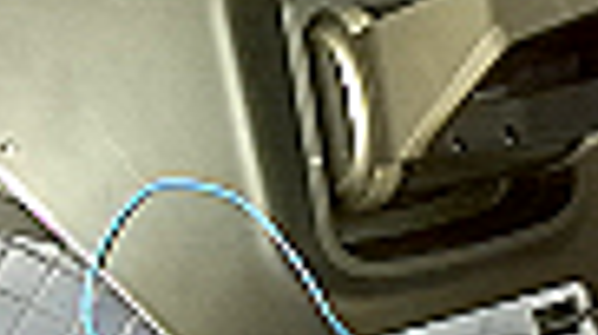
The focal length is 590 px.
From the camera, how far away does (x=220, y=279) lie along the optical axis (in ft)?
1.219

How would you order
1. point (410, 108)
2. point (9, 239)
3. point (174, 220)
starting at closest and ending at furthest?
point (410, 108) → point (174, 220) → point (9, 239)

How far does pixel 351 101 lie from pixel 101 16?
0.168 metres

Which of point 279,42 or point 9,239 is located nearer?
point 279,42

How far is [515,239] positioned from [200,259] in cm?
21.8

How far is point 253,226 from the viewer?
0.382 m

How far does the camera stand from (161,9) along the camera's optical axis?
0.384 meters

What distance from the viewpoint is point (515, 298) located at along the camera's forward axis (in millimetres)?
434

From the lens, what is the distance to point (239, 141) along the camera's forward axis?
0.385 m

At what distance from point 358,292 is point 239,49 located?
0.179m

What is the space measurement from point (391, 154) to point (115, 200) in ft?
0.554

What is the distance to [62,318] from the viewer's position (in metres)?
0.640

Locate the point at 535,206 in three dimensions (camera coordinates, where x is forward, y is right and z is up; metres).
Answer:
(0.445, 0.178, -0.030)

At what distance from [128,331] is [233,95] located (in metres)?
0.393

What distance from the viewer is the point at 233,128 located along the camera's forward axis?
1.263ft

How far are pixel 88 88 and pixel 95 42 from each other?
2.9 centimetres

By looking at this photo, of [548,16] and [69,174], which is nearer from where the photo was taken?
[548,16]

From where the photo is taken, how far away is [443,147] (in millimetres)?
289

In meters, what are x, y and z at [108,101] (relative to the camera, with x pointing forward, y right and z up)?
(0.367, -0.117, 0.040)

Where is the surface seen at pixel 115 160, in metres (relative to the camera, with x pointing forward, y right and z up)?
(0.363, -0.113, 0.004)

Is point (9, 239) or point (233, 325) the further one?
point (9, 239)

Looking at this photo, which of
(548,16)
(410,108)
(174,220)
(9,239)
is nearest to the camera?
(548,16)

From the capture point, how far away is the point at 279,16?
14.30 inches
